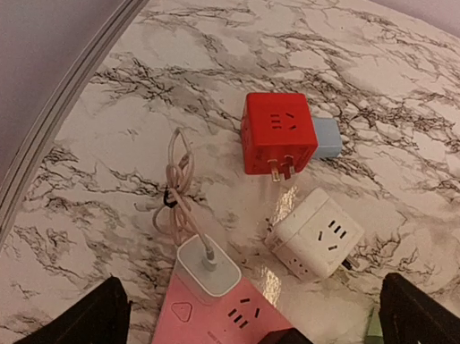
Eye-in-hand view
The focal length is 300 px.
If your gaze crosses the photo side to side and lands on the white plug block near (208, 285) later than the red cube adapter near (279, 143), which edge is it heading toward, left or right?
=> left
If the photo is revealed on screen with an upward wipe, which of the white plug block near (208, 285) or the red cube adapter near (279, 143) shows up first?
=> the white plug block
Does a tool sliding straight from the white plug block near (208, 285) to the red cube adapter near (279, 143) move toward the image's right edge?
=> yes
